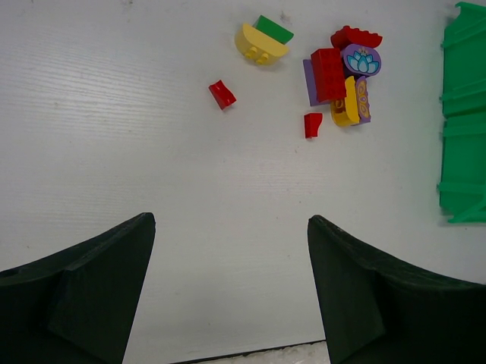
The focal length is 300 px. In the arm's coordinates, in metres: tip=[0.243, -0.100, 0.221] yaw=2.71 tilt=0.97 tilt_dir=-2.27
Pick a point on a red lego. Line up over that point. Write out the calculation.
Red lego: pixel (223, 96)
Going straight down, the gripper lands at: (171, 207)
Offset right in the picture ≈ 0.056 m
Offset up in the picture ≈ 0.130 m
Picture right, in the arm's axes = (cos(yaw), sin(yaw)) = (cos(2.71), sin(2.71)) = (-0.908, 0.418)
Picture up, in the arm's axes = (-sin(yaw), cos(yaw)) = (-0.418, -0.908)
Move = offset right * picture right + offset up * picture up = 0.056 * (-0.908, 0.418) + 0.130 * (-0.418, -0.908) = (-0.105, -0.095) m
Target = tip + move = (0.243, -0.100) + (-0.105, -0.095) = (0.138, -0.195) m
Length of the move = sqrt((-0.105)^2 + (-0.095)^2) = 0.142 m
Lined up already (within 0.02 m)? 0.142 >= 0.02, so no
